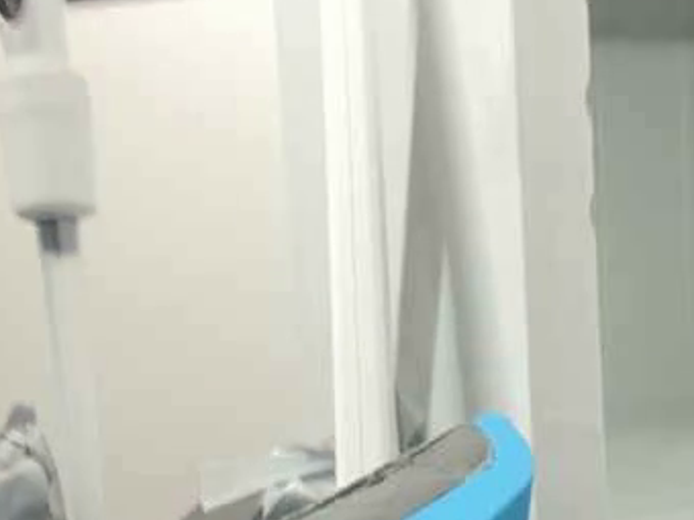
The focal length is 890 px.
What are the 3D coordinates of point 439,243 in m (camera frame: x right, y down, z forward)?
(0.044, -0.008, 0.418)

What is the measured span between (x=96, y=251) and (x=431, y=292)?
80.3cm

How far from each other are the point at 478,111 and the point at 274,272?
0.737 metres

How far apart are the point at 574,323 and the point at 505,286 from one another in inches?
1.22

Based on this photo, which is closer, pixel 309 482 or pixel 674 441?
pixel 309 482

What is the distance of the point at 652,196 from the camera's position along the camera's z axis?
691mm

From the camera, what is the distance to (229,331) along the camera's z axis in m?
1.103

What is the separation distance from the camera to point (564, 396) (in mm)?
347

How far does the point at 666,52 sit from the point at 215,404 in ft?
2.219

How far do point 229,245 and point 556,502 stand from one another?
2.621ft

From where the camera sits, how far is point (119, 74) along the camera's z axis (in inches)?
44.73

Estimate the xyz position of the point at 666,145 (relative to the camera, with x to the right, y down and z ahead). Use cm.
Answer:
(24.8, -8.8, 69.4)

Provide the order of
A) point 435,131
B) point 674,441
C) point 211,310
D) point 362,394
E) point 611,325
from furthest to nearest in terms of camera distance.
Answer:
point 211,310
point 611,325
point 674,441
point 435,131
point 362,394

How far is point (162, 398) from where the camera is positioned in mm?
1126

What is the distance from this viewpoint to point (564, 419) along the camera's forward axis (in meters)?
0.346

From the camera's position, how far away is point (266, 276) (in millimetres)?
1090

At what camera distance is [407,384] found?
0.415 meters

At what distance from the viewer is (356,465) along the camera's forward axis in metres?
0.326

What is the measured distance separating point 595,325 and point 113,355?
88.9cm

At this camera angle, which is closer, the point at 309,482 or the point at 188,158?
the point at 309,482

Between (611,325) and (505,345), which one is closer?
(505,345)

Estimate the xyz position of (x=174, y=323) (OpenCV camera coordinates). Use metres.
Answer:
(-0.216, 0.080, 1.121)

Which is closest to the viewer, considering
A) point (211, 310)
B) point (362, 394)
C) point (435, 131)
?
point (362, 394)
